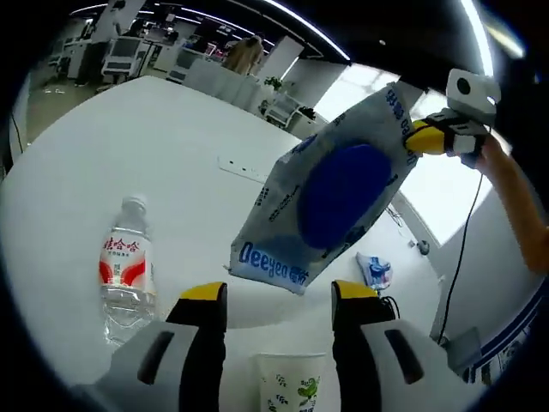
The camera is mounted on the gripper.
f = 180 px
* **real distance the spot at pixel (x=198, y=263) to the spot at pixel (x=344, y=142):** 20.0 cm
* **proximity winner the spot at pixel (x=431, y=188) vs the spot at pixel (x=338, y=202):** The spot at pixel (x=338, y=202)
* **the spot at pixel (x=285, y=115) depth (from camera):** 299.9 cm
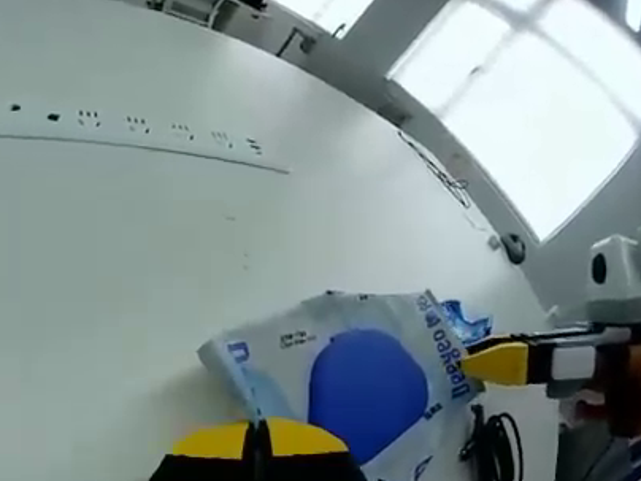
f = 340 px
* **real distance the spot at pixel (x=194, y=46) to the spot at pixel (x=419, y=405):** 60.3 cm
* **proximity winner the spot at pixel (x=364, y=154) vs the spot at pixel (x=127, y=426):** The spot at pixel (x=127, y=426)
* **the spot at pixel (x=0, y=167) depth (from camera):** 12.1 cm
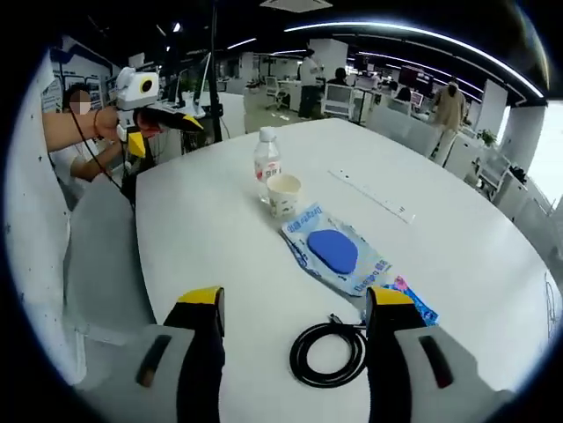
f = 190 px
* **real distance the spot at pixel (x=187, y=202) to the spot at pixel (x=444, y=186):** 92.2 cm
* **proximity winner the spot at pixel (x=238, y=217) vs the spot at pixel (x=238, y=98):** The spot at pixel (x=238, y=217)
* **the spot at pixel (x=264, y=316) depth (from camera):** 24.7 cm
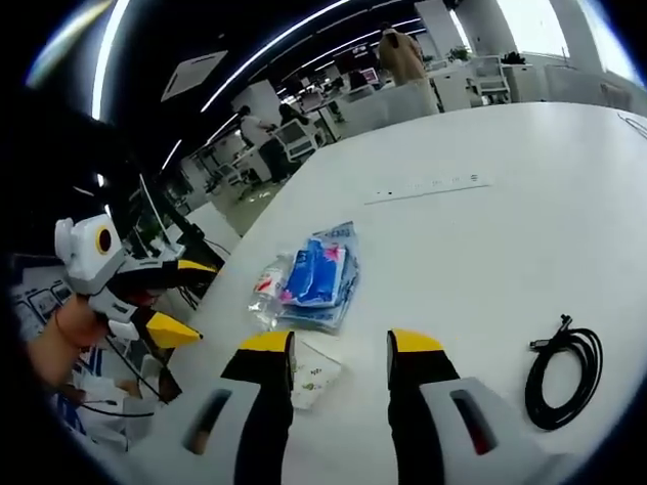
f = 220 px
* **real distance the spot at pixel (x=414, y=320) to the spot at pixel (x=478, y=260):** 12.7 cm
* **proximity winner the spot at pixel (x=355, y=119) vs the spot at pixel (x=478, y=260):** The spot at pixel (x=478, y=260)
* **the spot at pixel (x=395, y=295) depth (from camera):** 28.9 cm
